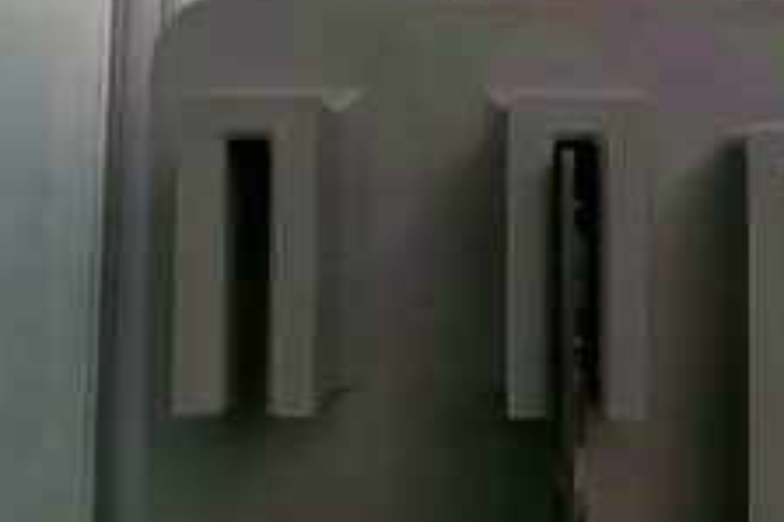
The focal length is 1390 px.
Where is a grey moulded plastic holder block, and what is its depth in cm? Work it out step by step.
Location: (253, 190)
Opposite edges: (253, 409), (258, 97)
Apparent size = sqrt((258 - 253)**2 + (409 - 97)**2) = 312 px
Real size ~ 3.6 cm
Distance = focal length * real size / apparent size = 1390 * 3.6 / 312 = 16.0 cm
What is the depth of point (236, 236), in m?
0.153
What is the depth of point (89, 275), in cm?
18.0
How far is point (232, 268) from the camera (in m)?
0.152
